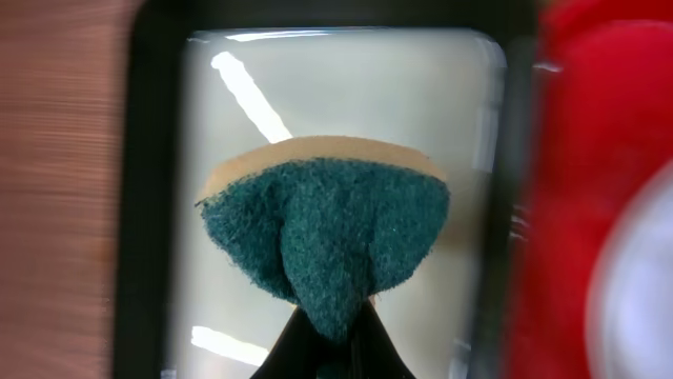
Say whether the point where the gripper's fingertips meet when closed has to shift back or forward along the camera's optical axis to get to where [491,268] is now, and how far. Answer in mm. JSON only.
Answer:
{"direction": "forward", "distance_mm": 69}

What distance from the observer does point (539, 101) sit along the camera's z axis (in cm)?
15.5

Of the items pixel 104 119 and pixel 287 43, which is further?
pixel 104 119

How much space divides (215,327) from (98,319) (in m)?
0.095

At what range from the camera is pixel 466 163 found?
16.4 centimetres

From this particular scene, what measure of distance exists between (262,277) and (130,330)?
15.4 cm

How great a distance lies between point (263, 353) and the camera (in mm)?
199

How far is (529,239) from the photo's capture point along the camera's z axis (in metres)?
0.160

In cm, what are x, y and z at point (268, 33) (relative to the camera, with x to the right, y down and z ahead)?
(-3.8, -8.7, 18.8)

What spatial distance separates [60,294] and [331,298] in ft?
0.859

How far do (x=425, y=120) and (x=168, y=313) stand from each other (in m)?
0.192

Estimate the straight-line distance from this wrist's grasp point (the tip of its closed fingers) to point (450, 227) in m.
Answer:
0.093

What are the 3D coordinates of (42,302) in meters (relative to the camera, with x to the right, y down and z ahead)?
(-0.216, 0.082, 0.247)

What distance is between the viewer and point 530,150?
157 millimetres

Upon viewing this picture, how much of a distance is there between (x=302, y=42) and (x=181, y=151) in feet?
0.317

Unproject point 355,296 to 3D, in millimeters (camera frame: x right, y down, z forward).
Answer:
(4, 25, 80)

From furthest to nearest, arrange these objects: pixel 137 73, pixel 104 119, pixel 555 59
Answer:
pixel 104 119, pixel 137 73, pixel 555 59

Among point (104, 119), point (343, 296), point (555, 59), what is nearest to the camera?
point (343, 296)

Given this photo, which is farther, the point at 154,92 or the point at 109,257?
the point at 109,257

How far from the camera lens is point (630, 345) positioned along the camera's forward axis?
151 mm

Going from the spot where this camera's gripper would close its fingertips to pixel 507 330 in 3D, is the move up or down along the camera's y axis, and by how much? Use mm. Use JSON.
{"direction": "down", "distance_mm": 34}

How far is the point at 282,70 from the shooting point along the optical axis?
18.8 cm

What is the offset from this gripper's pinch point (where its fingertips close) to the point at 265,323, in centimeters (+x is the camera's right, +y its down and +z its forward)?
(-4.1, 4.4, 10.3)

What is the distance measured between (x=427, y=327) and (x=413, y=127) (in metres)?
0.101

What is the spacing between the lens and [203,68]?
0.200m

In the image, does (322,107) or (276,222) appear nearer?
(276,222)

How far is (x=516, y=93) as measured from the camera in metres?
0.157
